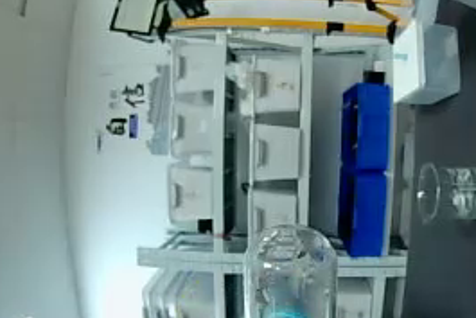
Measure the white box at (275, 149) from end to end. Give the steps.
True size ≈ 24.2 cm
Edges: (275, 126), (275, 178)
Size in the image = 178 - 126 = 52 px
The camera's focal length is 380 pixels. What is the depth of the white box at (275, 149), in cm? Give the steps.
Distance from the camera = focal length * true size / size in the image = 380 * 24.2 / 52 = 176.8 cm
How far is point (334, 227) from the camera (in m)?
2.426
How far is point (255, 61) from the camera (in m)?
1.670
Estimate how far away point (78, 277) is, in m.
2.499
